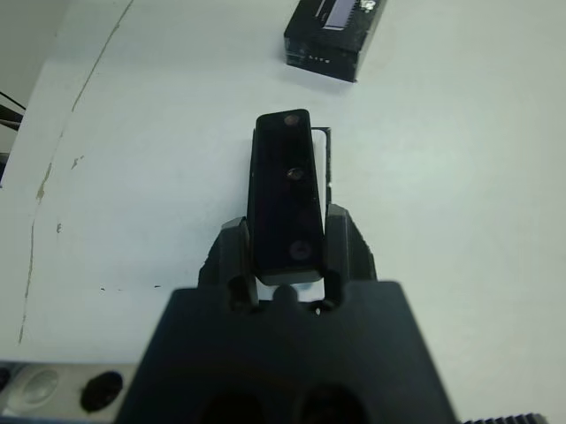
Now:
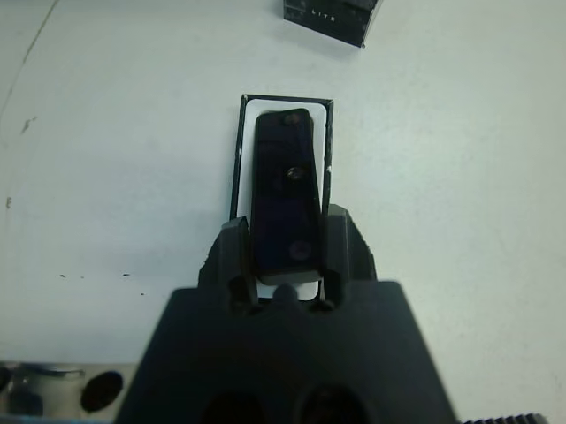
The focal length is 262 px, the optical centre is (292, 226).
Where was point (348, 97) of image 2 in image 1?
[344, 126]
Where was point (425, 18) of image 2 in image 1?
[411, 52]
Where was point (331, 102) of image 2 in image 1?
[329, 128]
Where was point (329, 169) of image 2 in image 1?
[329, 185]
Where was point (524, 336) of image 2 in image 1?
[532, 338]
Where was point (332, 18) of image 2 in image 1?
[327, 61]
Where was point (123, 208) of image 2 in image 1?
[154, 229]
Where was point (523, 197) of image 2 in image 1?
[518, 203]
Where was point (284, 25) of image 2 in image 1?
[286, 69]
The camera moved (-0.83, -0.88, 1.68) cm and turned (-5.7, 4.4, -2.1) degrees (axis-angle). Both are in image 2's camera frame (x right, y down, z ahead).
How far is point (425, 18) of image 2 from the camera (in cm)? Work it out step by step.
In image 1: (411, 52)
Lens distortion: small
Without the rotation = (411, 52) rotated by (5.7, -4.4, 2.1) degrees = (402, 23)
Disparity in x = 402 - 425 = -23 px
Pixels from centre = 402 - 292 = 110 px
Depth = (focal length * move right - pixels from centre * move ahead) / disparity = (262 * (-0.83) - 110 * 1.68) / (-23) = (-217.46 - 184.8) / (-23) = -402.26 / (-23) = 17.5 cm
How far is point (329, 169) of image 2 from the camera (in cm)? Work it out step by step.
In image 1: (329, 185)
Lens distortion: small
Without the rotation = (329, 185) rotated by (5.7, -4.4, 2.1) degrees = (311, 159)
Disparity in x = 311 - 329 = -18 px
Pixels from centre = 311 - 292 = 19 px
Depth = (focal length * move right - pixels from centre * move ahead) / disparity = (262 * (-0.83) - 19 * 1.68) / (-18) = (-217.46 - 31.92) / (-18) = -249.38 / (-18) = 13.9 cm
